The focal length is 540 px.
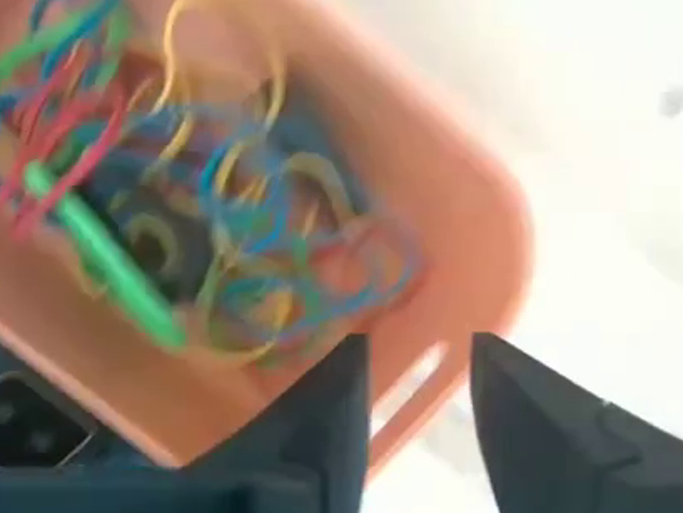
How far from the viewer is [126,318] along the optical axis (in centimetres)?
21.7

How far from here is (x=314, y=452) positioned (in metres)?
0.065

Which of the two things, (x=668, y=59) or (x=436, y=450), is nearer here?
(x=668, y=59)

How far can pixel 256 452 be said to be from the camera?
0.061 meters

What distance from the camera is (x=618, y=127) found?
8.13 inches

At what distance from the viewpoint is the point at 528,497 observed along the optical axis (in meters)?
0.077

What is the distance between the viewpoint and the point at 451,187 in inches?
6.69

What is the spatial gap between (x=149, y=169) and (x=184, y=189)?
0.041ft

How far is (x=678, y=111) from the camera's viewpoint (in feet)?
0.671

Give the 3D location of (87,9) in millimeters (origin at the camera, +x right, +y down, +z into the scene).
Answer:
(-92, -90, 202)

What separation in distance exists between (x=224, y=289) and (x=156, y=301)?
1.29 inches

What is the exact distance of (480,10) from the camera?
0.665 ft

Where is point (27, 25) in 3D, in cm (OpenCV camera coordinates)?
(-11.5, -8.5, 20.5)

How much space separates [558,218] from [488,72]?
0.205 feet

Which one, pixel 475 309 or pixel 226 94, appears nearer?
pixel 475 309

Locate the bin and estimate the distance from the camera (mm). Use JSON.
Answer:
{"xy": [475, 223], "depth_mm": 168}

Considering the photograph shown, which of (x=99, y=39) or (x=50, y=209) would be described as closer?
(x=50, y=209)

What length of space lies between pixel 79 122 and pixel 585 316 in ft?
0.656
